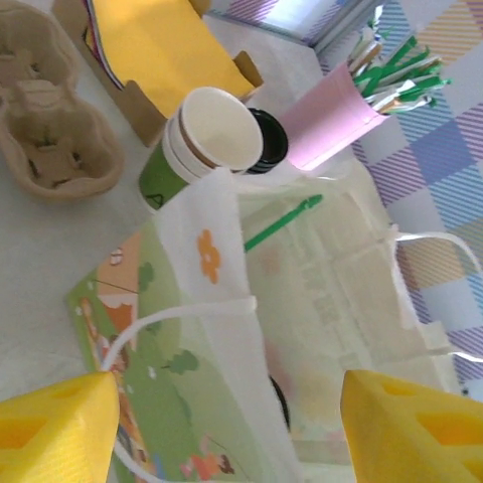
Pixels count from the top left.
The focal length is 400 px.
the green straw near (308, 203) distance along gripper axis (millimeters) = 196
forward gap from the jaw tips along the tool axis to the bag near (335, 312) (millimeters) = 170
